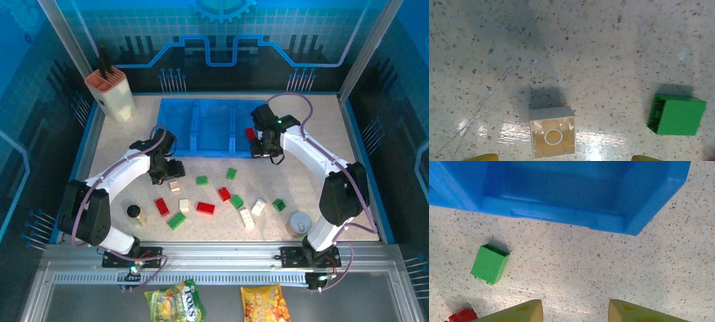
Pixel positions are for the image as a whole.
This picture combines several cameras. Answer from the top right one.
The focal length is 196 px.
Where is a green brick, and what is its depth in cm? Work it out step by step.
Position in the image: (677, 115)
Opposite edges: (649, 113), (701, 117)
Apparent size = √((701 − 649)² + (117 − 113)²) = 52 px
Actual size ≈ 4.2 cm
Depth = focal length × actual size ÷ apparent size = 196 × 4.2 ÷ 52 = 15.8 cm
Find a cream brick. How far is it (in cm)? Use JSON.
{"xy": [552, 136], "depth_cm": 13.7}
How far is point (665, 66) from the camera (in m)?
0.160
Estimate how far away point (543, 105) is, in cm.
15.3
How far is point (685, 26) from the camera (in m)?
0.152
